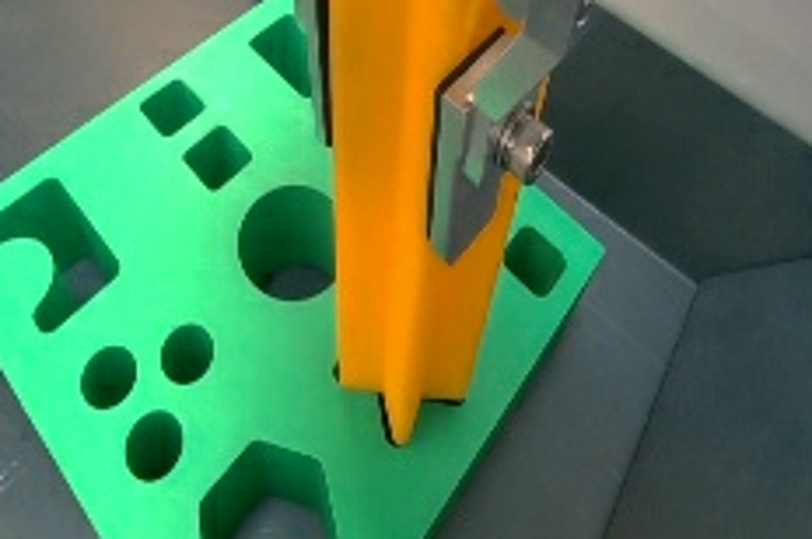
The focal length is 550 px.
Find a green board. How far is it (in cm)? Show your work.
Pixel: (131, 285)
Edge pixels: (134, 95), (433, 522)
Size in the image = √((433 - 134)² + (522 - 95)²) = 521 px
Physical size ≈ 22.3 cm
Depth = focal length · physical size / size in the image = 550 · 22.3 / 521 = 23.5 cm
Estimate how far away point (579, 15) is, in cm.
10.3
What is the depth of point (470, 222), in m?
0.140
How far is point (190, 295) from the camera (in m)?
0.241
